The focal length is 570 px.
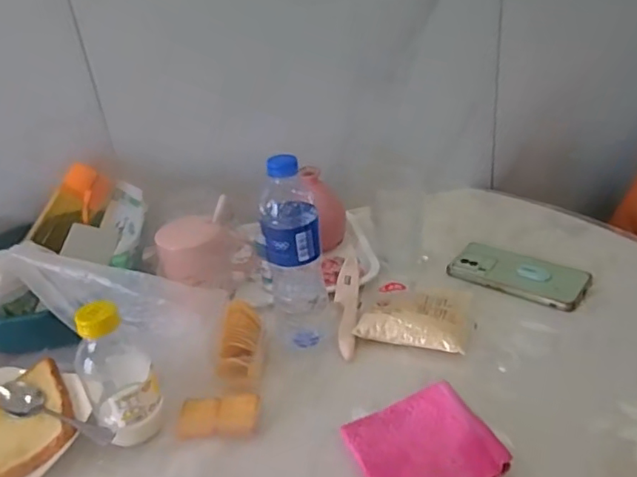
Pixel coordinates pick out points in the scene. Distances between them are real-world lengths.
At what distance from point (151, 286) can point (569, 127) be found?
71.6 cm

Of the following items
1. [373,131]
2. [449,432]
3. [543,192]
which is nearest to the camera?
[449,432]

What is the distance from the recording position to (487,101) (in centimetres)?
88.2

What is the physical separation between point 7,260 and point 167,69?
0.34 metres

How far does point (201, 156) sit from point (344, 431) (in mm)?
485

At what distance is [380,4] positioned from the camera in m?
0.80

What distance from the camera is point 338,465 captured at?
512 mm

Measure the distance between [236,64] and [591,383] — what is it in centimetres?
61.0

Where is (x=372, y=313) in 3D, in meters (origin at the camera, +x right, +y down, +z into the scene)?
(0.062, 0.085, 0.644)

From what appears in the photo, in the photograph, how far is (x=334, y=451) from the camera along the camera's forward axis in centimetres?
52.3

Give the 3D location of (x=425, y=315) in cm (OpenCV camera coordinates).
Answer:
(12.0, 8.6, 63.6)

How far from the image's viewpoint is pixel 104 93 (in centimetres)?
78.3

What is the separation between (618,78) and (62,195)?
0.86m

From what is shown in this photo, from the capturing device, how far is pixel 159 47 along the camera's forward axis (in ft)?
2.57

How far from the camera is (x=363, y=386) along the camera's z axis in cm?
59.4

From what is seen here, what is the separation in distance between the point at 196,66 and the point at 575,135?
2.029ft

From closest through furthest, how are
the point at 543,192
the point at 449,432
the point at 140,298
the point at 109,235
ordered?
the point at 449,432 < the point at 140,298 < the point at 109,235 < the point at 543,192

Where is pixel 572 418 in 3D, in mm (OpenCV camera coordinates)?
(236, 167, 530)

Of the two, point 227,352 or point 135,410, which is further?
point 227,352

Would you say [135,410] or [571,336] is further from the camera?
[571,336]

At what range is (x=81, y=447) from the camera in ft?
1.82

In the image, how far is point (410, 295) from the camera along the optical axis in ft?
2.19

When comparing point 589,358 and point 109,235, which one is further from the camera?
point 109,235
